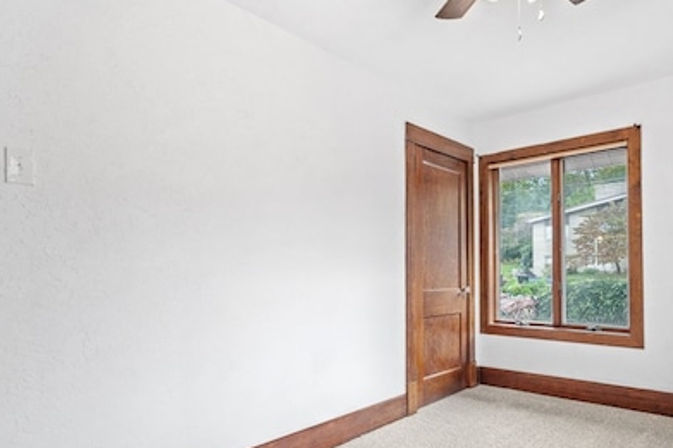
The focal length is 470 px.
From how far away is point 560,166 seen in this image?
393 centimetres

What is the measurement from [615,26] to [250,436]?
3.08 m

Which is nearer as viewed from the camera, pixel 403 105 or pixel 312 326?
pixel 312 326

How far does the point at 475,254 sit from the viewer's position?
4340 mm

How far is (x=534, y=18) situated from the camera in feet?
8.47

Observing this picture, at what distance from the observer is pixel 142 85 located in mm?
2313

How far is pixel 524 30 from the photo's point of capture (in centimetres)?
273

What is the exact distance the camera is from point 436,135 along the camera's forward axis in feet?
13.1

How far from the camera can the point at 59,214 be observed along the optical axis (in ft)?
6.69

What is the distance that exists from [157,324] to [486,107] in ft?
10.3

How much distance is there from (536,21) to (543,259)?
2.15m

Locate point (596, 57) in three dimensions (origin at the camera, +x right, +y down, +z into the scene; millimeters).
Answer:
(1754, -1115, 3023)

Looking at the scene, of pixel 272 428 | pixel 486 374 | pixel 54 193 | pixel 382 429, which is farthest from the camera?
pixel 486 374

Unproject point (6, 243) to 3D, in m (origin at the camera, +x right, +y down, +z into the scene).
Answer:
(-1.18, 0.08, 1.92)

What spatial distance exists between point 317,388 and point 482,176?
2615mm

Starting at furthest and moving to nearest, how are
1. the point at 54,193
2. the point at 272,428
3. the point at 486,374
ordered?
the point at 486,374 > the point at 272,428 > the point at 54,193

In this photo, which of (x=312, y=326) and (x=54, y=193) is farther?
(x=312, y=326)

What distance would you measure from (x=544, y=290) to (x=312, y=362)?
2.32 meters

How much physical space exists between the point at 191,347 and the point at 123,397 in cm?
35

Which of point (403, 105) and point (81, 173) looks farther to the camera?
point (403, 105)

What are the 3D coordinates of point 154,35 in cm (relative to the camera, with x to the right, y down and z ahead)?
(-80, -85, 237)

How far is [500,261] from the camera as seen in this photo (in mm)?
4379

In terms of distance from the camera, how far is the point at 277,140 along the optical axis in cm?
282
